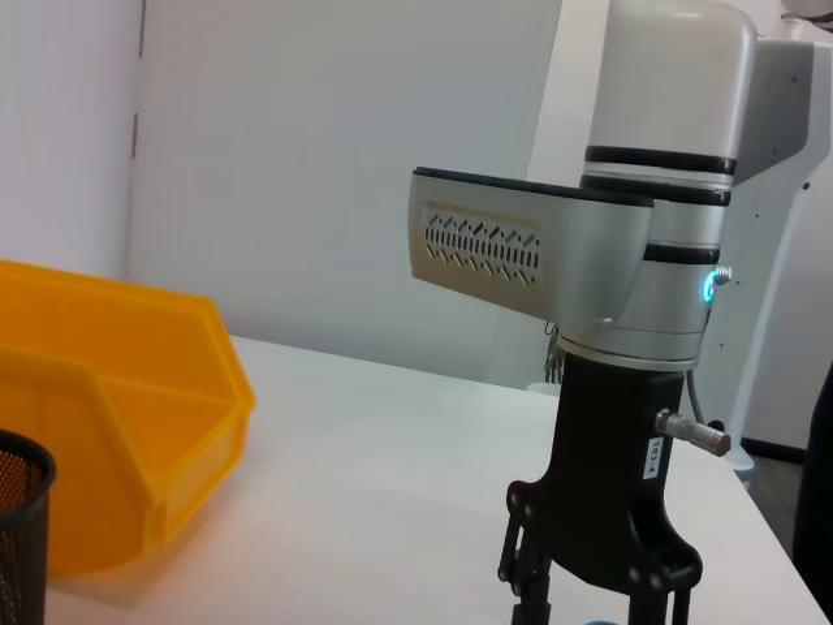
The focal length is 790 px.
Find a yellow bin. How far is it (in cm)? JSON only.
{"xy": [117, 429], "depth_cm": 35.8}
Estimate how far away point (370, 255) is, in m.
0.81
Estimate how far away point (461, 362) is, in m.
0.83
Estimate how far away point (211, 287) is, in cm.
83.7
